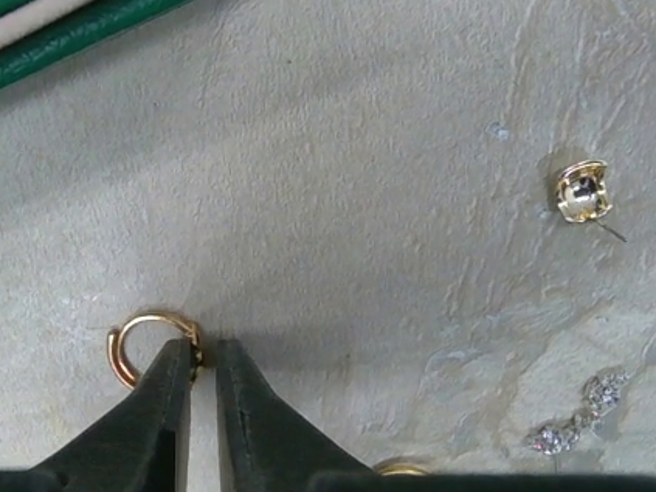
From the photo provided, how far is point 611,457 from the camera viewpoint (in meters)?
0.170

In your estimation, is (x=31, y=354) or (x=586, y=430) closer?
(x=31, y=354)

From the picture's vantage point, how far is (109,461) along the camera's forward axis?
0.251ft

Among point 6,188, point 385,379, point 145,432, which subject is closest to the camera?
point 145,432

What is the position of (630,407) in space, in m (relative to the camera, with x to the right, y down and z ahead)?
(0.068, 0.037, 0.165)

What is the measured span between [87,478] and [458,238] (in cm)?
9.6

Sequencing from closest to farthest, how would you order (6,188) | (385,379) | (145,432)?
(145,432), (6,188), (385,379)

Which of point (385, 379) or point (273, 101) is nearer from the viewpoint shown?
point (273, 101)

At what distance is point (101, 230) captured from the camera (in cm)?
13.6

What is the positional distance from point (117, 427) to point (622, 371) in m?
0.118

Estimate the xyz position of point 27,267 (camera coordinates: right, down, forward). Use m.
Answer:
(-0.065, 0.004, 0.137)

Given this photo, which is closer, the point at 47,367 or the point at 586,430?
the point at 47,367

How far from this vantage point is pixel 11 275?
0.137 m

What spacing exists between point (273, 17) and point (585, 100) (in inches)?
2.39

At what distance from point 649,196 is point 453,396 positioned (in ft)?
0.188

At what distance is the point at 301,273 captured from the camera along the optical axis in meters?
0.144

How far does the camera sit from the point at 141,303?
14.3cm

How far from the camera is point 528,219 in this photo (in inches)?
5.73

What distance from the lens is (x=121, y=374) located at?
0.148 metres

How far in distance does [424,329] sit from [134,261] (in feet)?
0.213

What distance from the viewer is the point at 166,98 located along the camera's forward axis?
0.128 m

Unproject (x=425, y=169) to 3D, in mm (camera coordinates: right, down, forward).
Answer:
(18, -15, 139)

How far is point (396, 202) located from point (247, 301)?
0.123 ft
